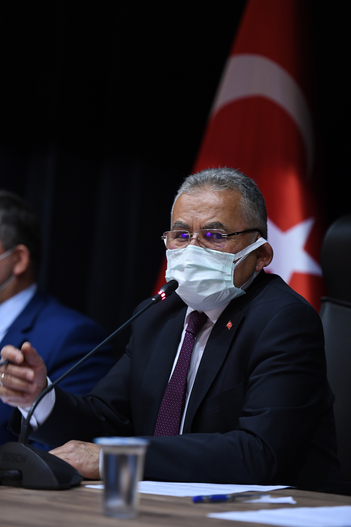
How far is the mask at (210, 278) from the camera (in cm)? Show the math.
Edges: (166, 253), (267, 241)
Physical size ≈ 17.6 cm
Size in the image = √((267 − 166)² + (253 − 241)²) = 102 px
Focal length ≈ 2110 px
Depth = focal length × physical size / size in the image = 2110 × 17.6 / 102 = 364.1 cm
